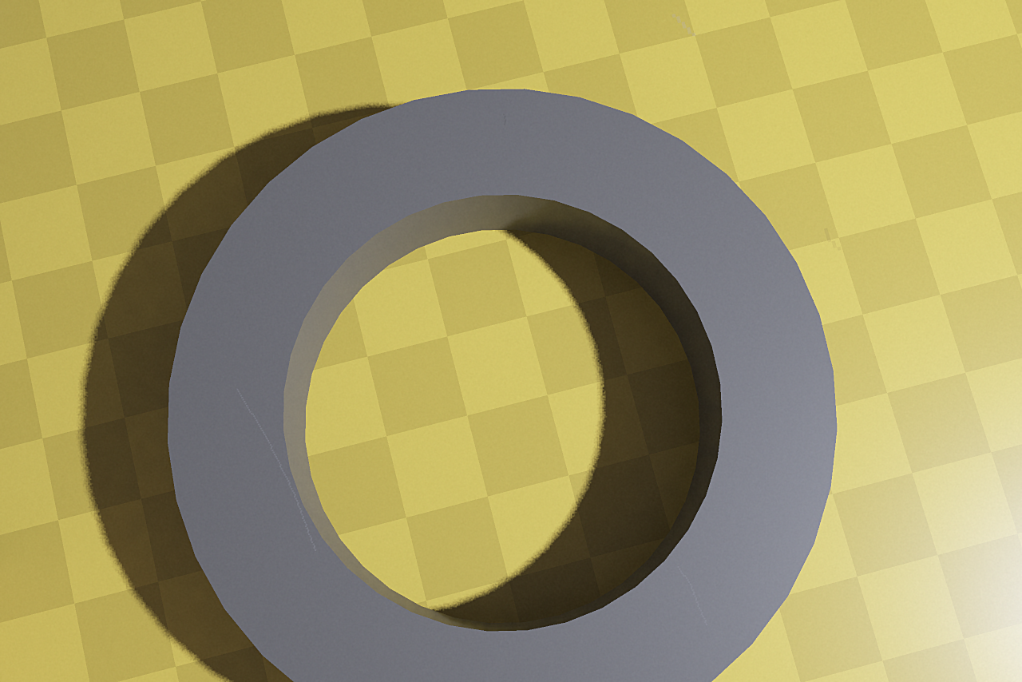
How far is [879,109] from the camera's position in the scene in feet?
0.808

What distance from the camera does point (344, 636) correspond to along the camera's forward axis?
0.671 ft

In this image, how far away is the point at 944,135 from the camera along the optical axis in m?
0.245

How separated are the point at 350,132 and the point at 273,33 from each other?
1.68 inches

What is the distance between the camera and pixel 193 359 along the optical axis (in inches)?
8.35

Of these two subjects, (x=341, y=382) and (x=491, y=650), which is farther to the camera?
(x=341, y=382)

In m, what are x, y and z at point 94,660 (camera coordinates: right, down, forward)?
(-0.077, 0.059, 0.227)

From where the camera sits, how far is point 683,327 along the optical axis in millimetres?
231

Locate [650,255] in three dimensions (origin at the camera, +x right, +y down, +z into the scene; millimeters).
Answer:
(25, -15, 219)

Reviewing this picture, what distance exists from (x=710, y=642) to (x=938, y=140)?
0.369ft

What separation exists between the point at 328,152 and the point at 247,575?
0.075 m

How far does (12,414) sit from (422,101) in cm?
9.9

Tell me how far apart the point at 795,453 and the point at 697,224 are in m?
0.044

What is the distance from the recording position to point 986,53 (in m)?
0.248

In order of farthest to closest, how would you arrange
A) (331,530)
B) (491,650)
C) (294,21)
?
(294,21) → (331,530) → (491,650)

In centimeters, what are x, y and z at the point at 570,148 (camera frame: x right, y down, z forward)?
(1.1, -3.4, 21.9)

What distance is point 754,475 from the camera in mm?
210

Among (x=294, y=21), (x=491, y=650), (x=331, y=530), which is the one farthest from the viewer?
(x=294, y=21)

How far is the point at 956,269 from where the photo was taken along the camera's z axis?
24.1 cm

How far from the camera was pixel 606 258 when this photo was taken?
0.240 meters

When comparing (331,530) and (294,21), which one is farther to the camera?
(294,21)

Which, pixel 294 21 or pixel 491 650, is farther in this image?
pixel 294 21

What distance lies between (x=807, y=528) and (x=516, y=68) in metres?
0.107
